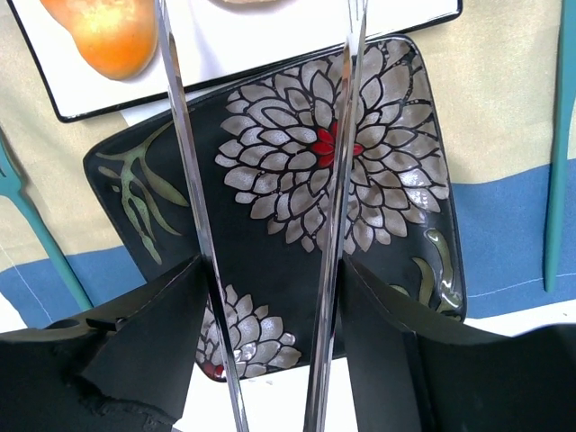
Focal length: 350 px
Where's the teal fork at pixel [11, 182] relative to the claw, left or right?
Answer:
left
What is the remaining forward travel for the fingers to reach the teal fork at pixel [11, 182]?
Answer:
approx. 7.9 cm
